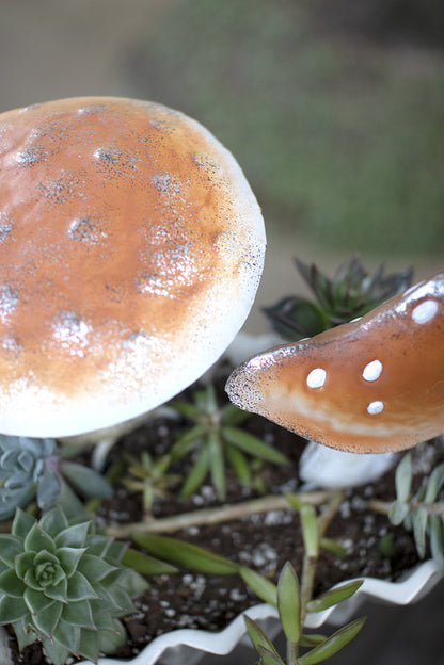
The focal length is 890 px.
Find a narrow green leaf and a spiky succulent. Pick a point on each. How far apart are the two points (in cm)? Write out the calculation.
Narrow green leaf: pixel (186, 554), depth ≈ 52.1 cm
Spiky succulent: pixel (334, 298), depth ≈ 54.4 cm
Difference in the image plane ≈ 17.6 cm
Depth difference = 54.4 - 52.1 = 2.3 cm
Distance = sqrt(difference in the image plane^2 + depth difference^2) = sqrt(17.6^2 + 2.3^2) = 17.7 cm
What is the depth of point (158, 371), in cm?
41.3
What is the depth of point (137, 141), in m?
0.448
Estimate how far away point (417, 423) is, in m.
0.425
